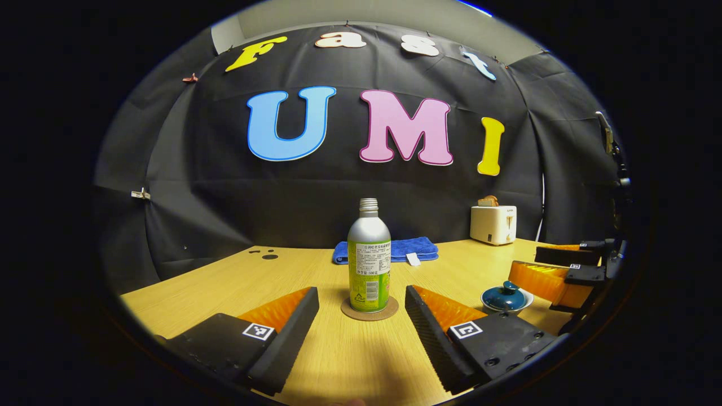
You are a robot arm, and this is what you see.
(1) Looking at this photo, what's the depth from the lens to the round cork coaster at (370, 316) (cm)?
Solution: 22.9cm
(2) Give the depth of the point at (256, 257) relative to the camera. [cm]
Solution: 50.2cm
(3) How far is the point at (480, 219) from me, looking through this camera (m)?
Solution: 0.604m
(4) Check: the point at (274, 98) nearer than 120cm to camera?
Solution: Yes
